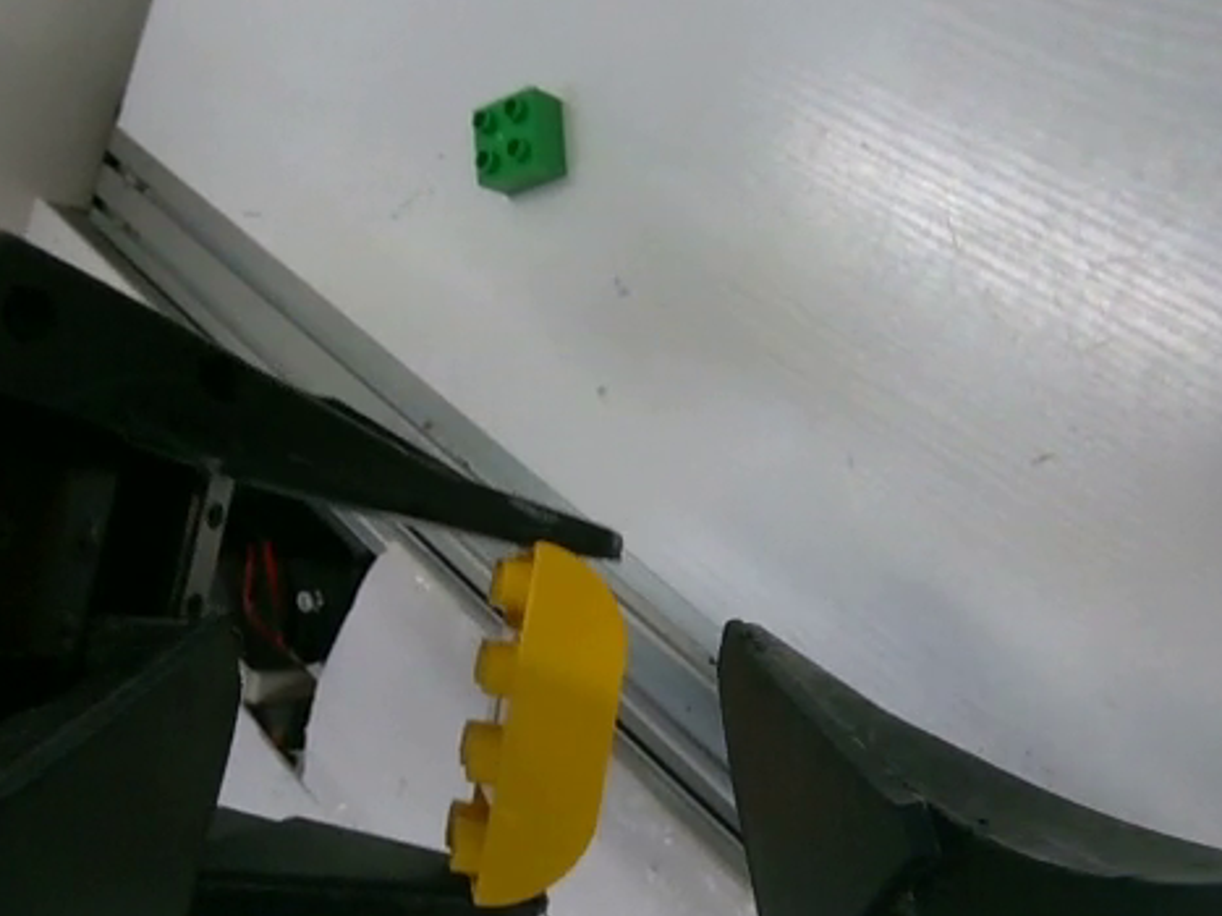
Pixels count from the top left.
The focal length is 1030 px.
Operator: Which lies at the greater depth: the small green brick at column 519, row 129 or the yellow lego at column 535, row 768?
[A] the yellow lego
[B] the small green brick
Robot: [B]
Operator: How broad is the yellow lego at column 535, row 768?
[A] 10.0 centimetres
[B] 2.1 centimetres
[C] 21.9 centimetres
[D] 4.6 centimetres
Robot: [B]
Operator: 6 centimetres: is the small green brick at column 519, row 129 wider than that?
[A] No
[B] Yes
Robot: [A]
